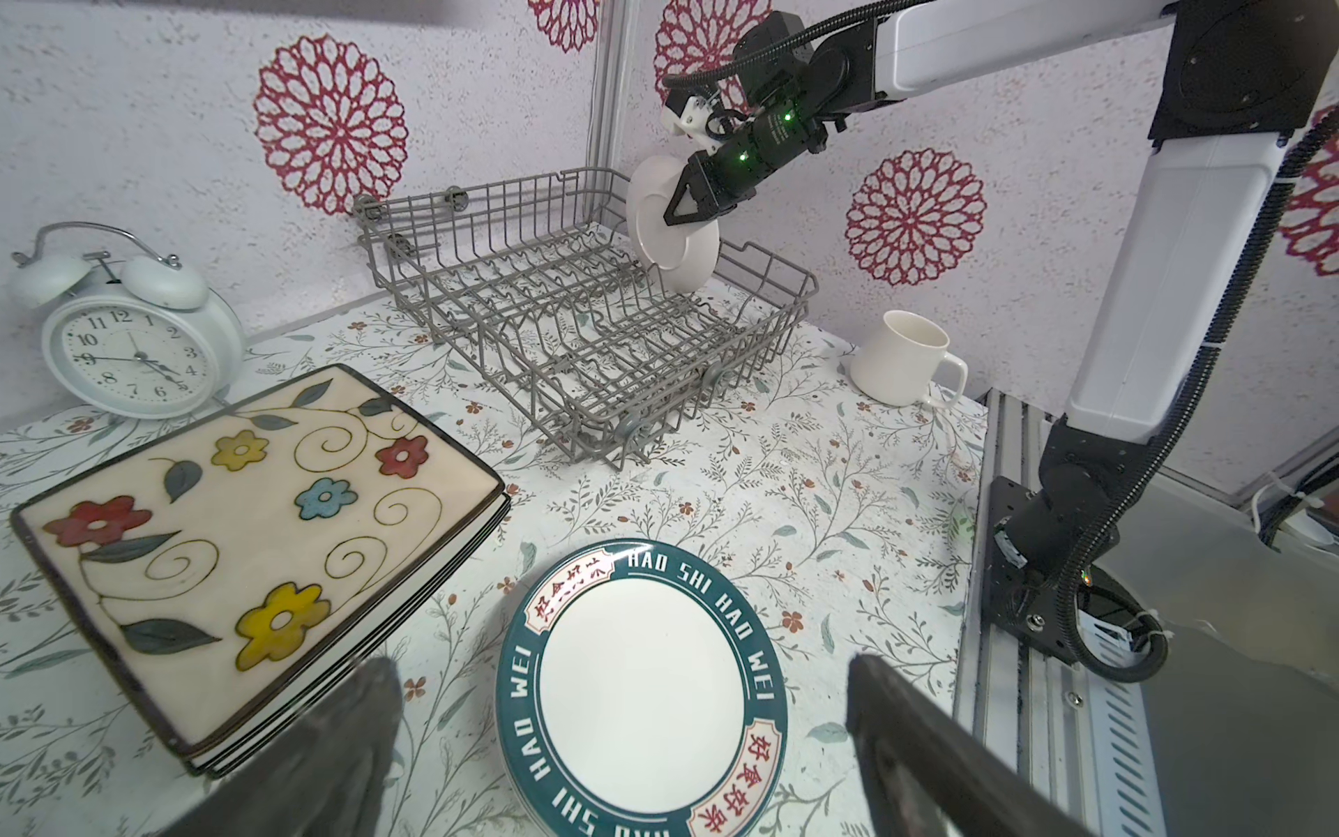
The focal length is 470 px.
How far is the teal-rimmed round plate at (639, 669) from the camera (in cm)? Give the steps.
Actual size ~ 18.3 cm
Edge pixels: (496, 688), (784, 688)
Size in the image = 784 - 496 = 288 px
Depth = focal length * actual size / size in the image = 470 * 18.3 / 288 = 29.9 cm
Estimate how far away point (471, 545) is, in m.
0.35
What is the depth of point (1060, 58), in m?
0.52
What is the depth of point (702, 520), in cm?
43.4
